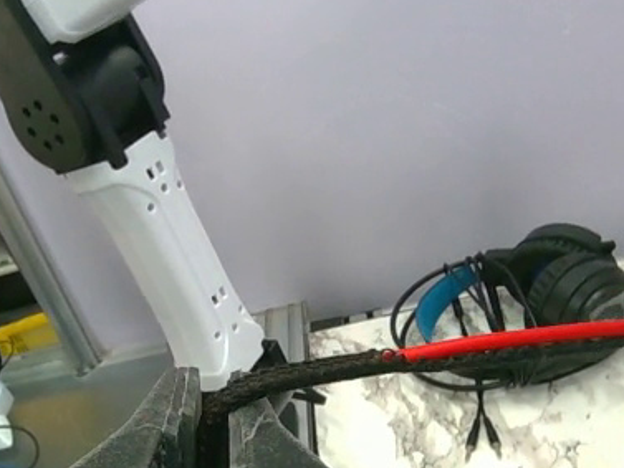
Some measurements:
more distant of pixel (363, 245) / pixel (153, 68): pixel (363, 245)
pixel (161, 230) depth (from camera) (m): 0.445
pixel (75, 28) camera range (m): 0.373
